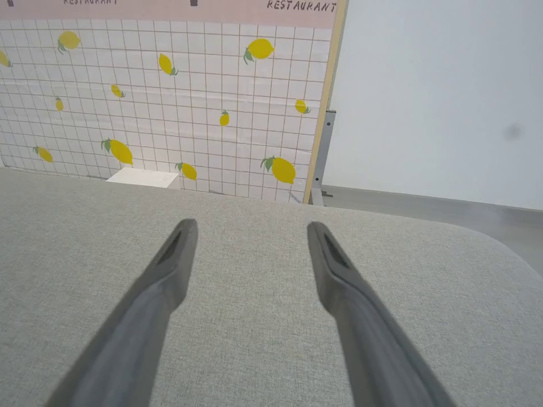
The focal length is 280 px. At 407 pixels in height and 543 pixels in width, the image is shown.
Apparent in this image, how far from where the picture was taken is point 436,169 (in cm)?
107.8

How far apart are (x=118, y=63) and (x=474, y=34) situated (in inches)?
42.11

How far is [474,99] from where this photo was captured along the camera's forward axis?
0.948 metres

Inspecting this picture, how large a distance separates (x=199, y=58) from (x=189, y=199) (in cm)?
54.2

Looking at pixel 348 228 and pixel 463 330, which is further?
pixel 348 228

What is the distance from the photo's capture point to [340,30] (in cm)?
72.4

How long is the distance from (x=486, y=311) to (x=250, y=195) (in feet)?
2.489

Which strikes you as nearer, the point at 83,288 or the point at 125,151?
the point at 83,288

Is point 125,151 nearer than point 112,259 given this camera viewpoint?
No

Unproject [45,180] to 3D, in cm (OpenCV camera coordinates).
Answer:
(-39.1, -4.0, 43.9)

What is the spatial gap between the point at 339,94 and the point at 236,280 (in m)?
0.860

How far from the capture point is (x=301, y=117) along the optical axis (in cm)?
84.1

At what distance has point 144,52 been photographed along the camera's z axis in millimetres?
777

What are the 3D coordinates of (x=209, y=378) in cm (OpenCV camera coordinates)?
(-4.6, 13.1, 20.3)

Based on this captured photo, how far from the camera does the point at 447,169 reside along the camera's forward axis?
107.4 centimetres

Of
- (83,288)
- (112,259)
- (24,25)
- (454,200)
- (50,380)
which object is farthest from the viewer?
(454,200)

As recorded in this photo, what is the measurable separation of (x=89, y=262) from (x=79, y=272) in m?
0.016

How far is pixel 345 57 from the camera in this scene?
0.910 meters

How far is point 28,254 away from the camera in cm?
28.3

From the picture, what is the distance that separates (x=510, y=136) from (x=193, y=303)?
1.192 m

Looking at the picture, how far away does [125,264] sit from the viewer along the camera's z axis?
11.37 inches

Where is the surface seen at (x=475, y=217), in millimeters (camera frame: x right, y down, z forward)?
(802, 54, 1164)

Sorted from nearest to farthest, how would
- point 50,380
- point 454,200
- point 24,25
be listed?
point 50,380 → point 24,25 → point 454,200
